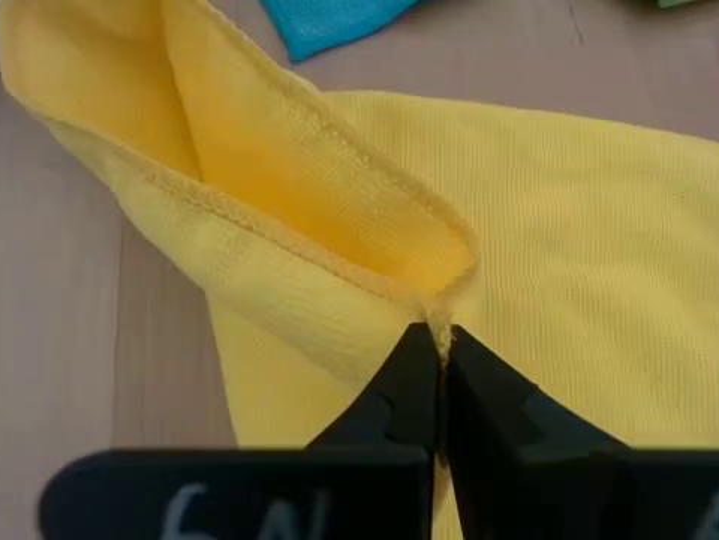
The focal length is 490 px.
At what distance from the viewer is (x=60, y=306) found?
184 millimetres

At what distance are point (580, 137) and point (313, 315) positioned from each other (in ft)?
0.502

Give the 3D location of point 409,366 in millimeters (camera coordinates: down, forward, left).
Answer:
(16, 81, -9)

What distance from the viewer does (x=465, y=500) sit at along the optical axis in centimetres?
8.5

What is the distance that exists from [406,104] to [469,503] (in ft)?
0.524

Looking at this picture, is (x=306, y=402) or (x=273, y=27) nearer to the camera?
(x=306, y=402)

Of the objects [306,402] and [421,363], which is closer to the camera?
[421,363]

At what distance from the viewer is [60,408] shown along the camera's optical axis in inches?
6.84

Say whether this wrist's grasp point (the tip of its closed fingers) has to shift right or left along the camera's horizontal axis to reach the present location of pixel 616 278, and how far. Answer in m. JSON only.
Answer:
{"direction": "right", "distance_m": 0.084}

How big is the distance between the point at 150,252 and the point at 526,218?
150mm

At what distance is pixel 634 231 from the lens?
193 millimetres

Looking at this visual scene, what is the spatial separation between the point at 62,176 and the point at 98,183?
0.047 ft

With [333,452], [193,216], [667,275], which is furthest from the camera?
[667,275]

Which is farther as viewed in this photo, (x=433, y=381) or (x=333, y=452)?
(x=433, y=381)

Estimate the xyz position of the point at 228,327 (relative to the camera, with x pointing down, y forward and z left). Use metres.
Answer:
(0.020, 0.175, 0.046)

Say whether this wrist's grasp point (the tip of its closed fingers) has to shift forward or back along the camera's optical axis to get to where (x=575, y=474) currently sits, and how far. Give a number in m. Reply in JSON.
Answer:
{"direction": "back", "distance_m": 0.064}

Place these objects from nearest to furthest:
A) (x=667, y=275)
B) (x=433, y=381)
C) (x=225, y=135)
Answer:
1. (x=433, y=381)
2. (x=225, y=135)
3. (x=667, y=275)

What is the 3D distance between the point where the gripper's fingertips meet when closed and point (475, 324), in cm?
7.6

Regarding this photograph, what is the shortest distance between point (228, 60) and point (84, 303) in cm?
10.4

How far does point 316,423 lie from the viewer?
154mm

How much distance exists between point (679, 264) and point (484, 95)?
11.2cm

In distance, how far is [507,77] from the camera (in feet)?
0.731

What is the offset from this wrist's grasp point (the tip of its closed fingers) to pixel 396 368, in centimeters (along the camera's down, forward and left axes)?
(-0.2, -2.7, 1.3)

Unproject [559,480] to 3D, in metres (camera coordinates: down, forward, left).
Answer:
(0.021, 0.047, -0.020)

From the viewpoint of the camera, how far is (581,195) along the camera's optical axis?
0.655ft

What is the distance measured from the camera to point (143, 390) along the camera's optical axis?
0.176 meters

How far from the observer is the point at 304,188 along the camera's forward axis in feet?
0.479
